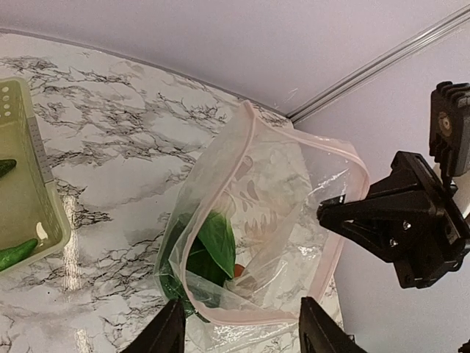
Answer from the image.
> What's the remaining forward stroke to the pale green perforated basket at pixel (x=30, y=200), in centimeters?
13.9 centimeters ahead.
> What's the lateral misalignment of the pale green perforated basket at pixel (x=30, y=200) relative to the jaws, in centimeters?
Estimate: 26.3 centimeters left.
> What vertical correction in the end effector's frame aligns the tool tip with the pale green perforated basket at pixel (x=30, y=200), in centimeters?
It's 3.2 centimeters down.
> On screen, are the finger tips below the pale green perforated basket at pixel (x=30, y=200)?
Yes.
